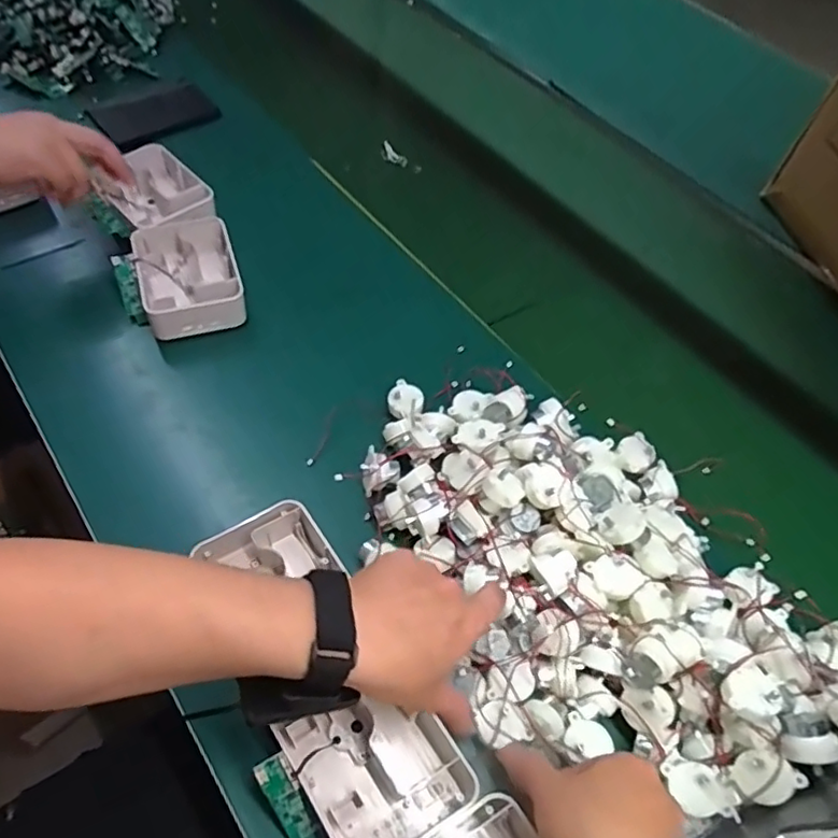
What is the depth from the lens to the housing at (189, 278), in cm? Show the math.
Opposite edges: (178, 220), (203, 335)
Real span across the line of sight ≈ 12.2 cm
Span in the image = sqrt((203 - 178)^2 + (335 - 220)^2) = 118 px
Focal length ≈ 640 px
Distance = focal length * real span / span in the image = 640 * 12.2 / 118 = 66.2 cm
